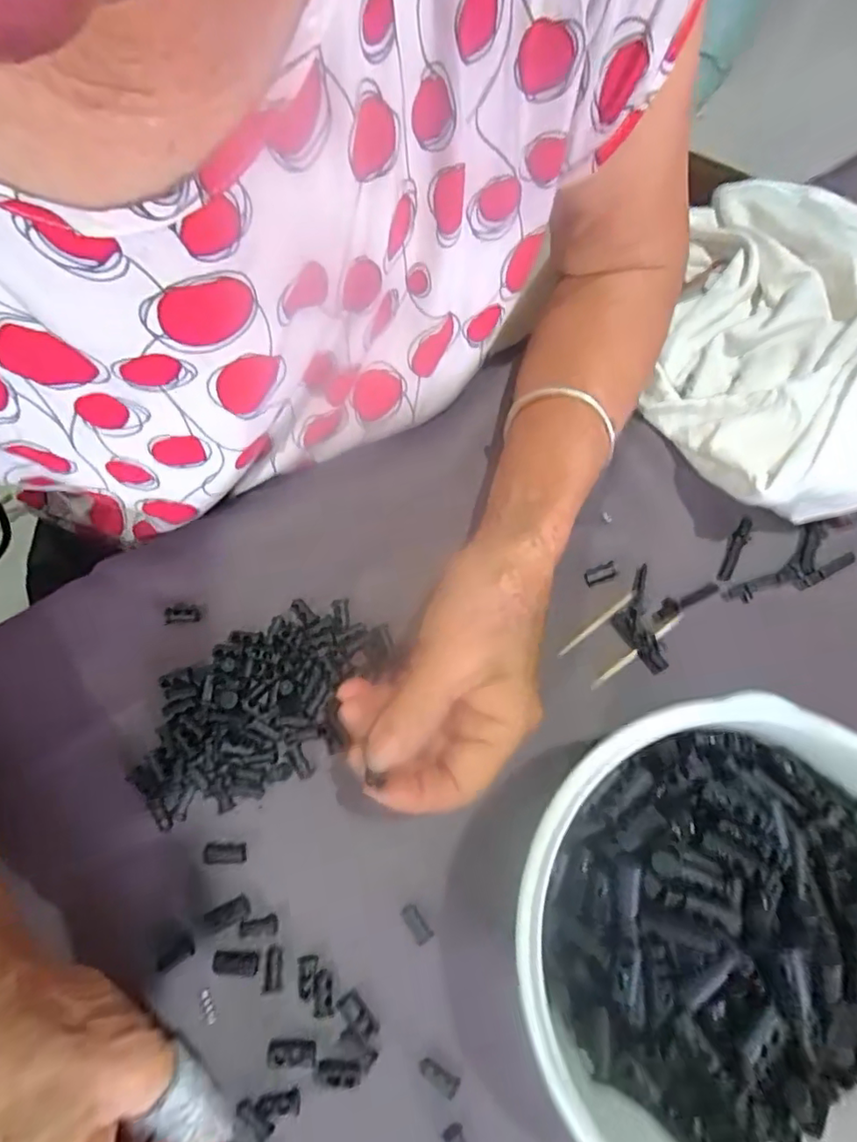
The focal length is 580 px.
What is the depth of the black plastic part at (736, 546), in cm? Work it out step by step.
Edges: (749, 518), (719, 582)
True size ≈ 3.8 cm
Apparent size = √((749 - 719)² + (582 - 518)²) = 71 px
Depth = focal length · true size / apparent size = 580 · 3.8 / 71 = 31.0 cm
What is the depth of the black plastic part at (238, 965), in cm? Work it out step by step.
Edges: (212, 963), (259, 965)
True size ≈ 2.1 cm
Apparent size = √((259 - 212)² + (965 - 963)²) = 47 px
Depth = focal length · true size / apparent size = 580 · 2.1 / 47 = 25.9 cm
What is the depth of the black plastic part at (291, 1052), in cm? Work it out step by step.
Edges: (267, 1053), (316, 1053)
True size ≈ 2.1 cm
Apparent size = 316 - 267 = 49 px
Depth = focal length · true size / apparent size = 580 · 2.1 / 49 = 24.9 cm
